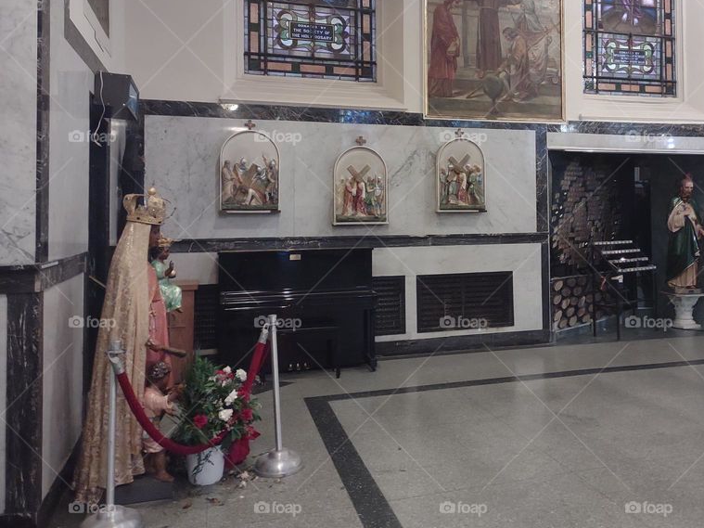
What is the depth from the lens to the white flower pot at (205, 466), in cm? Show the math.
Edges: (205, 449), (205, 486)
Actual size across the view ≈ 22.6 cm
Apparent size = 486 - 449 = 37 px
Focal length ≈ 680 px
Depth = focal length × actual size / apparent size = 680 × 22.6 / 37 = 415.4 cm
